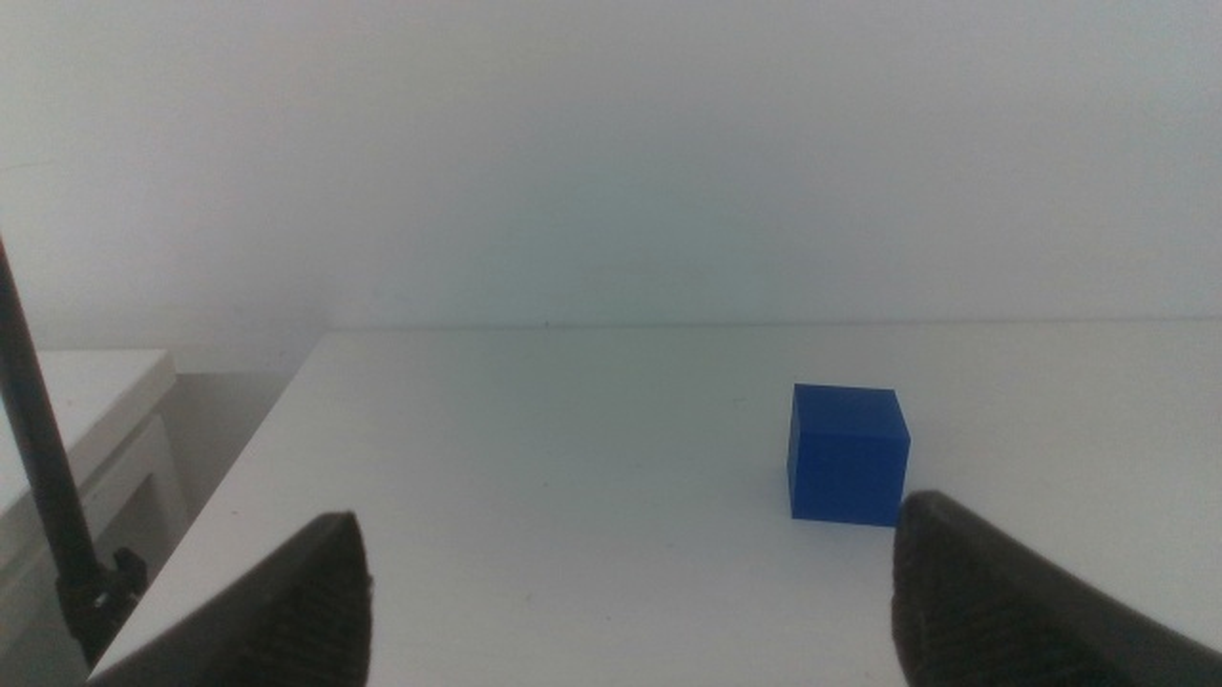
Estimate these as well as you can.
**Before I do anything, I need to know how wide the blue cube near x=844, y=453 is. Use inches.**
The width across the blue cube near x=844, y=453 works out to 2.1 in.

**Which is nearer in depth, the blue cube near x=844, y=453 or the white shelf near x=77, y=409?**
From the camera's viewpoint, the closer of the blue cube near x=844, y=453 and the white shelf near x=77, y=409 is the blue cube.

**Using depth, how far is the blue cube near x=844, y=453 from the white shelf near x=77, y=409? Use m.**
From the blue cube near x=844, y=453 to the white shelf near x=77, y=409 it is 0.461 m.

